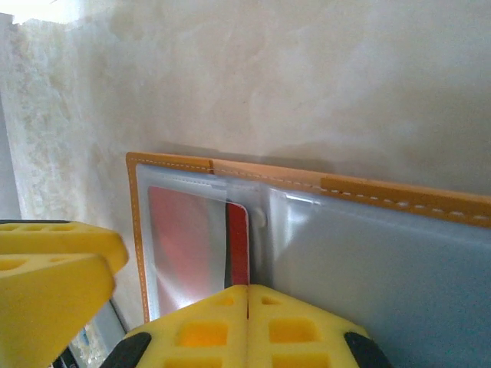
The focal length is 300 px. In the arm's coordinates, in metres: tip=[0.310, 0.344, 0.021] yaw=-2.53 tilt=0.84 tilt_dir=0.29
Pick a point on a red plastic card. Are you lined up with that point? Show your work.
Red plastic card: pixel (238, 245)
Going straight down, the gripper lands at: (266, 290)
Offset right in the image ≈ -0.005 m
Offset up in the image ≈ 0.017 m
Image right, in the arm's axes = (cos(yaw), sin(yaw)) = (cos(-2.53), sin(-2.53)) = (-0.819, -0.574)
Image up, in the arm's axes = (-sin(yaw), cos(yaw)) = (0.574, -0.819)
Move = offset right × image right + offset up × image up = -0.005 × (-0.819, -0.574) + 0.017 × (0.574, -0.819) = (0.014, -0.011) m
Target = tip + move = (0.310, 0.344) + (0.014, -0.011) = (0.324, 0.333) m
Length of the move = √(0.014² + (-0.011)²) = 0.018 m
Lined up (within 0.02 m)? 0.018 < 0.02, so yes
